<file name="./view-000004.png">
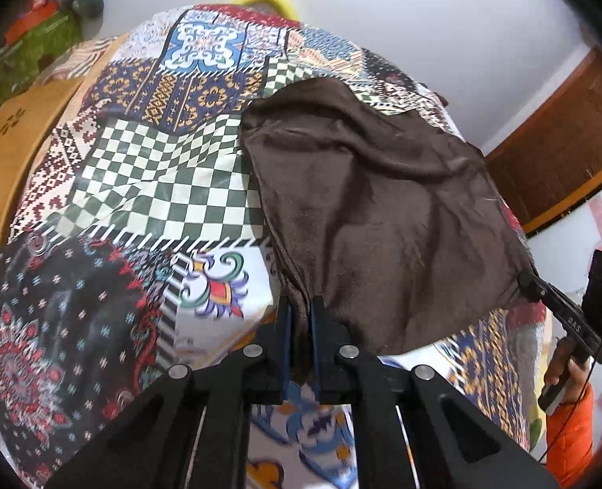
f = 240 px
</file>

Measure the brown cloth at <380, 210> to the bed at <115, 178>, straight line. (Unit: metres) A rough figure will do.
Somewhere around 0.26 metres.
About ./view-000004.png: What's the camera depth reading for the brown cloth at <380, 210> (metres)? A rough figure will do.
The depth is 0.18 metres.
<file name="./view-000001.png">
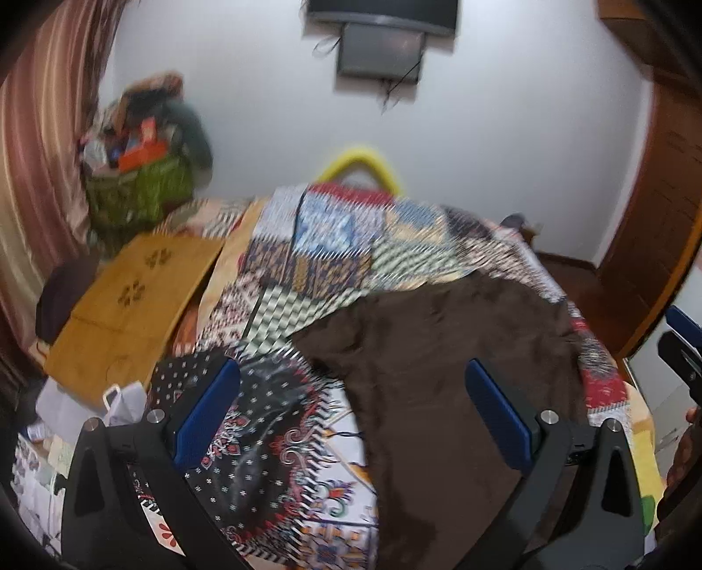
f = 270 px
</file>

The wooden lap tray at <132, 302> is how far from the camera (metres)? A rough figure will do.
0.43 metres, roughly.
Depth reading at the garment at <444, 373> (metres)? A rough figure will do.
It's 0.30 metres away.
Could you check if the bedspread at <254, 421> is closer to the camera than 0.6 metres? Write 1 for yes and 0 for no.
1
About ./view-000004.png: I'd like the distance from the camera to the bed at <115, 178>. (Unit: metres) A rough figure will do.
0.20 metres.
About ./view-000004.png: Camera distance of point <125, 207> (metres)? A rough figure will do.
Close to 0.14 metres.
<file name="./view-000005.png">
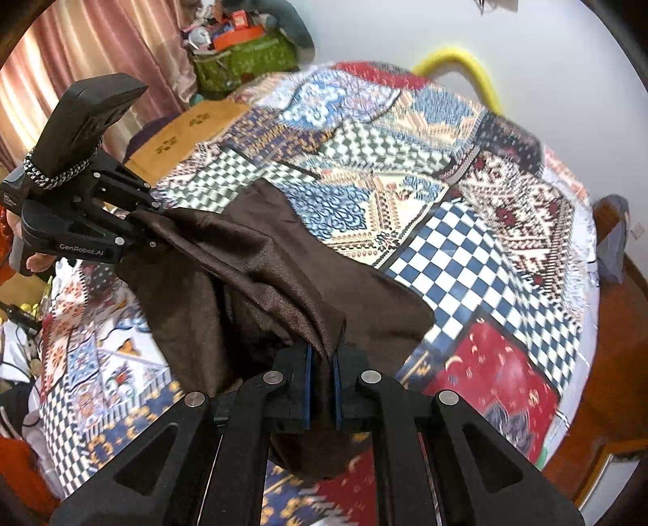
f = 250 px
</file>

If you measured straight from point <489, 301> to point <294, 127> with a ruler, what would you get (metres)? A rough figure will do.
roughly 0.47 metres
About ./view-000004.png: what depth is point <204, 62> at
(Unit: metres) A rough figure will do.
Its depth is about 0.27 metres.
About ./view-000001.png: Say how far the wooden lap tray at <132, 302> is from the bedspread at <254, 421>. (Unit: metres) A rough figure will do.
It comes to 0.41 metres.
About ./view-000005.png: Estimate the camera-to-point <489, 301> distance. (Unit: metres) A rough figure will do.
It's 0.17 metres away.
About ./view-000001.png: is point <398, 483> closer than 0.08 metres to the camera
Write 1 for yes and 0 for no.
0
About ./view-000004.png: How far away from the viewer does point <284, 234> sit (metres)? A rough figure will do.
Depth: 0.15 metres.
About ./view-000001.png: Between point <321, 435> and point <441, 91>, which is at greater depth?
Point <441, 91> is deeper.
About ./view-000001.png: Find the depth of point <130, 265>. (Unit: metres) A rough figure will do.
I'd estimate 0.52 metres.
